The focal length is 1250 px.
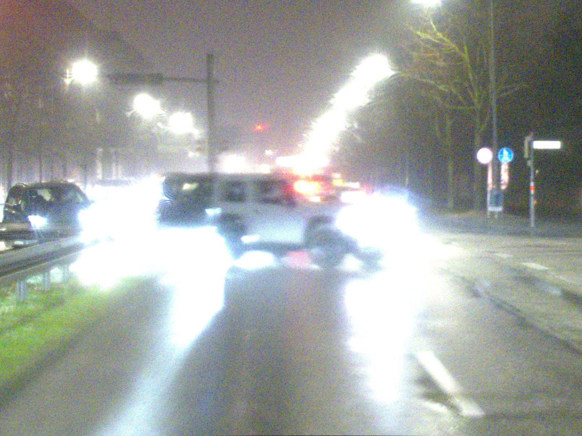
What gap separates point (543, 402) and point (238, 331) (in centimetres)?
482

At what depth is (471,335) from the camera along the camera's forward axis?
12.9 meters

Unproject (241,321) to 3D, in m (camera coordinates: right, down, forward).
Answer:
(-0.58, 1.21, 14.66)

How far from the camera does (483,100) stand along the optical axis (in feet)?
194

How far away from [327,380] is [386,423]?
5.89 ft

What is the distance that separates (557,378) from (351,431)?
2.79 metres

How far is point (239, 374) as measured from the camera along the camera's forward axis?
411 inches

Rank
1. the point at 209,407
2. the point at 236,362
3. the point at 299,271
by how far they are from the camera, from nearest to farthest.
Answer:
the point at 209,407 → the point at 236,362 → the point at 299,271

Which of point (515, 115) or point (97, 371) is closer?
point (97, 371)

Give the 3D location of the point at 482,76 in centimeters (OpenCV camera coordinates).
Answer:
(895, -656, 5800)

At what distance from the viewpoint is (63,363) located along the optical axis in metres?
10.4

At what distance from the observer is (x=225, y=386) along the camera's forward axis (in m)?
9.70

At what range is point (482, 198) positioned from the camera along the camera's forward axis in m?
52.8

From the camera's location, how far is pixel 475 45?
57750 mm

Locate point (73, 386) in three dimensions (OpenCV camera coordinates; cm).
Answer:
(-172, 132, 985)

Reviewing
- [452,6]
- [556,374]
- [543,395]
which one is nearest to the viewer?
[543,395]

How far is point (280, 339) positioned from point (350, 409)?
13.0 ft

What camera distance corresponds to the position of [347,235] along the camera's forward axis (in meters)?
22.4

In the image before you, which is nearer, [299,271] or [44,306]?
[44,306]

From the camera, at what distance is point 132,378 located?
10.1 meters

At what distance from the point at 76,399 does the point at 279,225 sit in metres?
14.0

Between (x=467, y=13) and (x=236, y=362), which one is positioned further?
(x=467, y=13)

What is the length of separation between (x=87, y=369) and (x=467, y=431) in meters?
4.00
